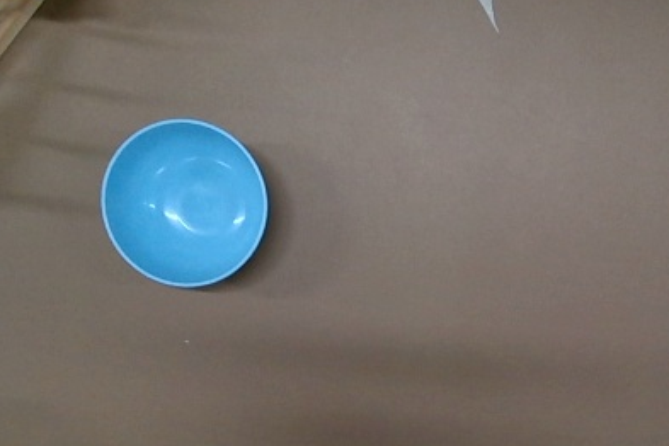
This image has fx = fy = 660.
teleop here, will the blue bowl fit between the pads at 30 cm open? Return a boolean. -> true
what is distance of the blue bowl to the camera
Reply in plain English. -> It's about 56 cm away.
